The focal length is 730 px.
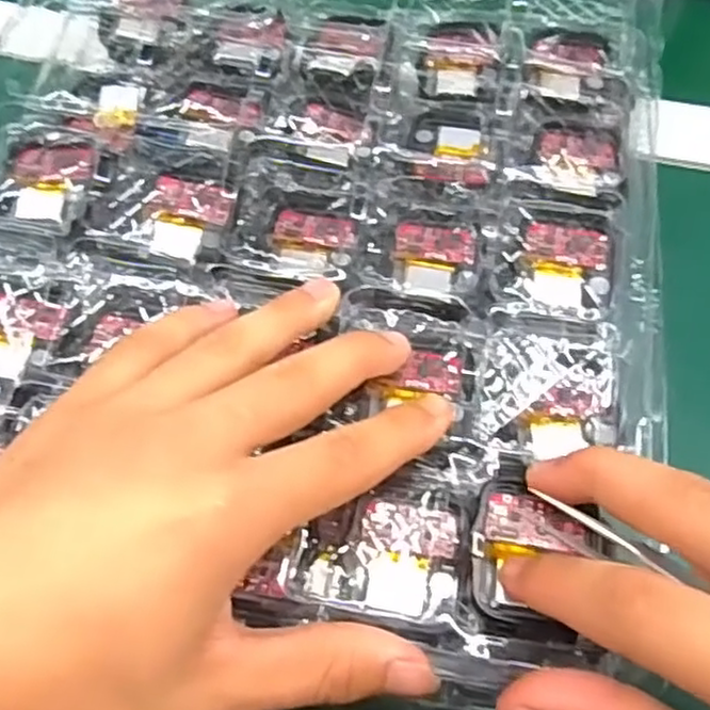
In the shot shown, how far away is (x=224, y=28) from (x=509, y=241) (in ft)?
0.503

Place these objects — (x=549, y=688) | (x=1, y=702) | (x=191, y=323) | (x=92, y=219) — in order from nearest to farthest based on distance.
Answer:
1. (x=1, y=702)
2. (x=549, y=688)
3. (x=191, y=323)
4. (x=92, y=219)

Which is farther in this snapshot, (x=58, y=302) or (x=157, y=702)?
(x=58, y=302)

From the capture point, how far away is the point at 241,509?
18.0 cm

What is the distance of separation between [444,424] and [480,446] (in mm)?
20

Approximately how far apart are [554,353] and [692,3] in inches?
27.70

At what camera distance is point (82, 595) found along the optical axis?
0.167m

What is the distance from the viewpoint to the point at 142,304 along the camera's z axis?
0.844ft

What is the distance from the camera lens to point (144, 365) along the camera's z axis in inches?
8.73

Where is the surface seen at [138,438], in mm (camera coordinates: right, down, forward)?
(-57, 22, 192)

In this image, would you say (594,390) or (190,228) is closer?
(594,390)

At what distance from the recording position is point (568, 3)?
0.314m

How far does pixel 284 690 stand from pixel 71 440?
0.086 meters

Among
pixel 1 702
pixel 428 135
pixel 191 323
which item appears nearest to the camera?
pixel 1 702

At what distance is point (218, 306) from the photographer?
0.820 ft

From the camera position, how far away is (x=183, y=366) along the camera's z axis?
0.219 m

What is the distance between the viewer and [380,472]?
21.0 cm

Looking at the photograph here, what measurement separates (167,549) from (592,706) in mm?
115

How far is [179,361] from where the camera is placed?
0.222m

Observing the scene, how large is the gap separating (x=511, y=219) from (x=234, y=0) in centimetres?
15.9

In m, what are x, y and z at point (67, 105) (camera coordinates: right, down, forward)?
(-0.117, -0.102, 0.298)

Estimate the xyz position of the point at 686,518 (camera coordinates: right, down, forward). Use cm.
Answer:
(8.2, 4.0, 18.1)

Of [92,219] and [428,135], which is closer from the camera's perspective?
[92,219]
